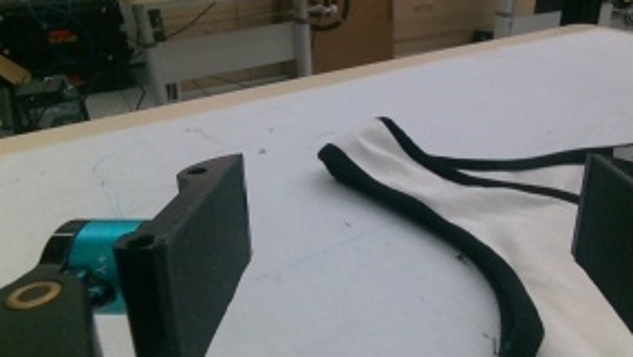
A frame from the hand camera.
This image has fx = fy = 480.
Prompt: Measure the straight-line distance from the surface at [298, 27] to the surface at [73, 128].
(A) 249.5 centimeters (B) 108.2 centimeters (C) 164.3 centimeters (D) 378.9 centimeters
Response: C

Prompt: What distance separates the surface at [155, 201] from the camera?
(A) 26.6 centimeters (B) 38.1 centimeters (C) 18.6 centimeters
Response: A

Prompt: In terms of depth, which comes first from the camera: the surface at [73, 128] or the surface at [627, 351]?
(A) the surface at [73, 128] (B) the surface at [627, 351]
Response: B

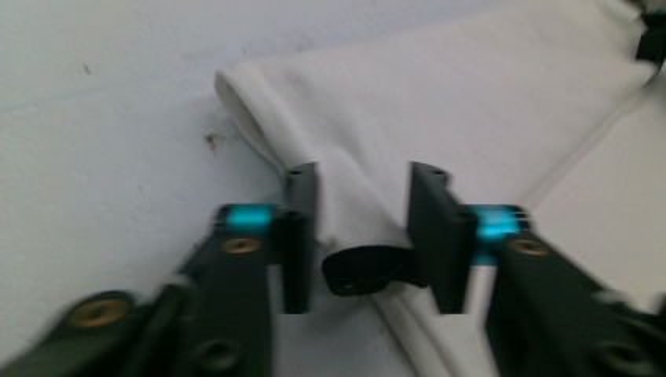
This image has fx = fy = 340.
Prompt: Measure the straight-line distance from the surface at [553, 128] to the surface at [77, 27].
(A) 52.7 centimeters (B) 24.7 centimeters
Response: B

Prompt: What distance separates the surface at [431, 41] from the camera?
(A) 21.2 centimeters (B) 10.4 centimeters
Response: A

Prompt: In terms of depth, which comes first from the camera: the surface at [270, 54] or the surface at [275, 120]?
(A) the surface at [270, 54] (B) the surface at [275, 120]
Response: B

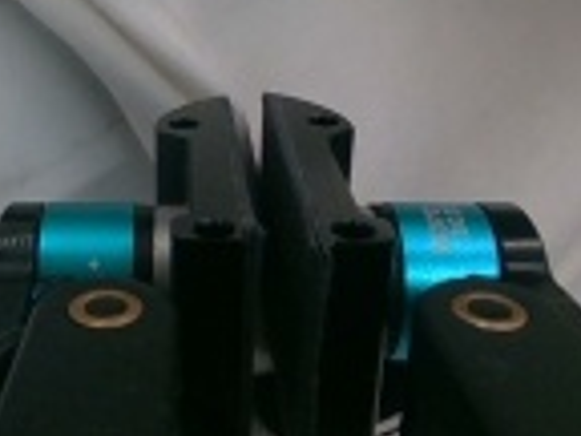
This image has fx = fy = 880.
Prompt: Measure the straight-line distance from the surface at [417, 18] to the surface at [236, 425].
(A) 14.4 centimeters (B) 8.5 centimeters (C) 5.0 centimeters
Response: B

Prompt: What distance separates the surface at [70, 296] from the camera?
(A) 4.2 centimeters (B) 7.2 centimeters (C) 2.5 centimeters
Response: B

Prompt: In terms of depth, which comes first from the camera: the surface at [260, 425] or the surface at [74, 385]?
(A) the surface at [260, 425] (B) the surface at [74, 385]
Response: B

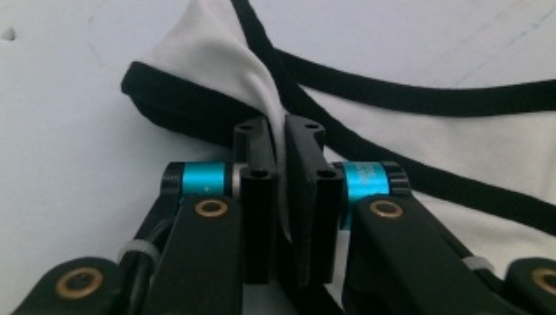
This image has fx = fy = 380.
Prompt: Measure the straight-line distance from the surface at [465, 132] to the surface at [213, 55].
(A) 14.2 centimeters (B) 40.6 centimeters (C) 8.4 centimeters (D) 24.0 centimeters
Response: C

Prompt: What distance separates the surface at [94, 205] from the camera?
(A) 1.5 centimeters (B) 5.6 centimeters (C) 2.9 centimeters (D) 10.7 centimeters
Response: D

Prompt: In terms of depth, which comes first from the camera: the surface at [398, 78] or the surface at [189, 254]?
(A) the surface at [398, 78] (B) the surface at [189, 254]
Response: B

